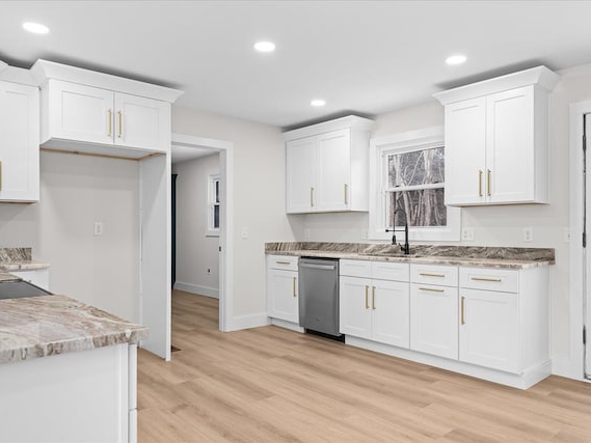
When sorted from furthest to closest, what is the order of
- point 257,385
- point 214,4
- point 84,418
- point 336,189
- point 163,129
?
point 336,189
point 163,129
point 257,385
point 214,4
point 84,418

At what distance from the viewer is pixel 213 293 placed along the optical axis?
294 inches

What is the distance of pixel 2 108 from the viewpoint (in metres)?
3.33

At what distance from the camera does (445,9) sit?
101 inches

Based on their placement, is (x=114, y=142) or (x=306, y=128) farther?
(x=306, y=128)

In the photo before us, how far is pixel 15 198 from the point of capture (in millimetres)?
3377

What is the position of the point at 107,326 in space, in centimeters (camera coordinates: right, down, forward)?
(-51, 28, 121)

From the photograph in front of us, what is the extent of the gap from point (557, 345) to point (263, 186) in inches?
134

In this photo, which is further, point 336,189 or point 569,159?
point 336,189

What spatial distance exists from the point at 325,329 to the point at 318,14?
307cm

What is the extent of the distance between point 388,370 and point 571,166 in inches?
84.5

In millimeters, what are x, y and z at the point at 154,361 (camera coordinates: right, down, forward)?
(-1220, 1213, 3881)

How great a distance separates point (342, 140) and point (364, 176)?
47cm

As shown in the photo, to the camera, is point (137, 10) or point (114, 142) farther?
point (114, 142)

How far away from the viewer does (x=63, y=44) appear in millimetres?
3125

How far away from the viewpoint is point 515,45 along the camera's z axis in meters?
3.03

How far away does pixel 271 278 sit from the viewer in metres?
5.29

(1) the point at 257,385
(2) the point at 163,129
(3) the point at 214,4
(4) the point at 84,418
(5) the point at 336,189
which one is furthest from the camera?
(5) the point at 336,189

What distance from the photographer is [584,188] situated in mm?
3301

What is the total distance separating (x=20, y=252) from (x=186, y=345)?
167 centimetres

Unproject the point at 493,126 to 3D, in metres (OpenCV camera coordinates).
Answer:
(1.61, -0.77, 3.54)

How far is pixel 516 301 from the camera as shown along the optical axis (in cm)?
314

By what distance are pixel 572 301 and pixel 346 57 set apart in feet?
8.35
